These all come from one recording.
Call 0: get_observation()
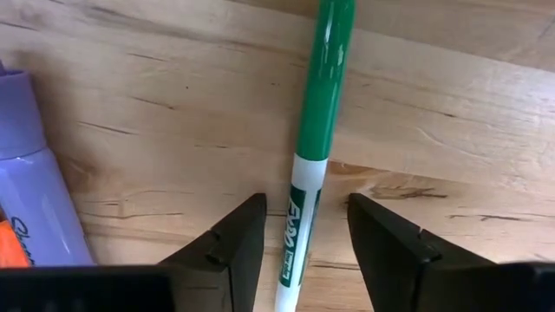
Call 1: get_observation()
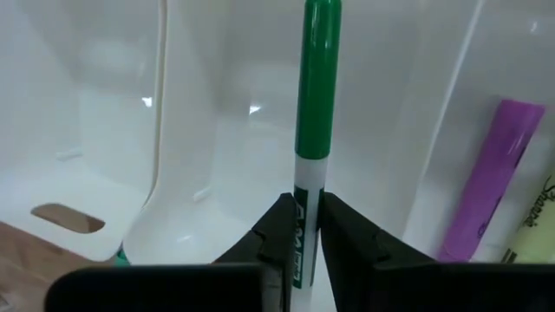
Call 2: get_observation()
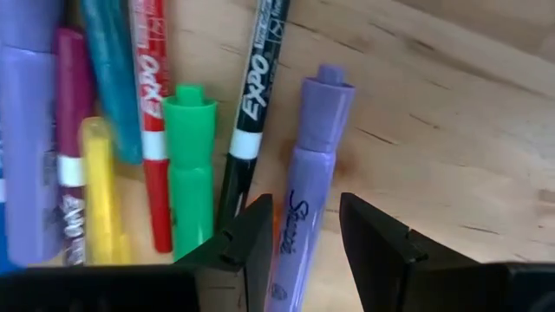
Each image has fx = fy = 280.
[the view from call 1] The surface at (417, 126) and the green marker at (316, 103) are 107 mm apart.
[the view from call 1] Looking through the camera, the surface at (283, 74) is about 187 mm away.
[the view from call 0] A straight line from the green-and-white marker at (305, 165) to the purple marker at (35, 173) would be 85 mm long.
